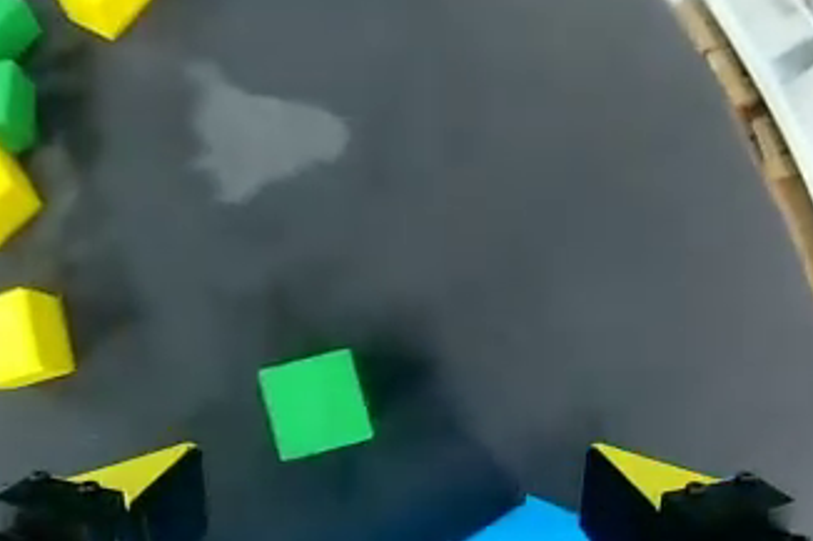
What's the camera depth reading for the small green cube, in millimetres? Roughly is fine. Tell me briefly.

Roughly 150 mm from the viewpoint.

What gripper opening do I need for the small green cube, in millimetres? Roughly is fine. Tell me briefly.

I'd say 30 mm.

